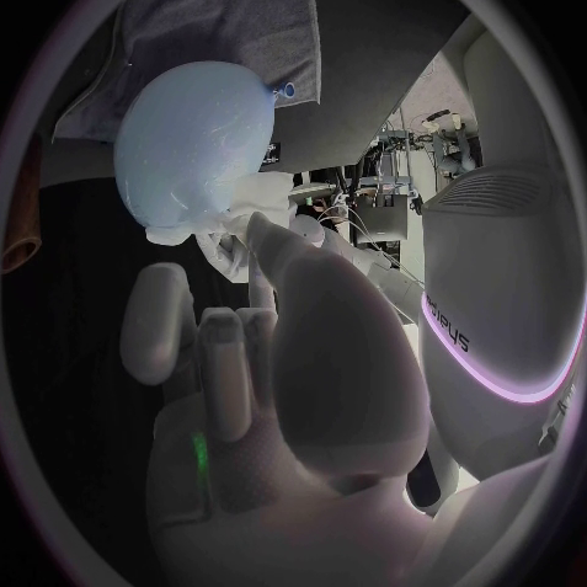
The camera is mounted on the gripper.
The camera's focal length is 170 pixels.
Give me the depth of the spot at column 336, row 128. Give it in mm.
326 millimetres
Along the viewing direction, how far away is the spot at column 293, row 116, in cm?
26.8 centimetres
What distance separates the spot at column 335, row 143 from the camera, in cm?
40.5 centimetres
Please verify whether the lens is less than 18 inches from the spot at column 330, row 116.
Yes
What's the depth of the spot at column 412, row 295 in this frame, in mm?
417 millimetres
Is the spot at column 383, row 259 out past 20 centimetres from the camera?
Yes
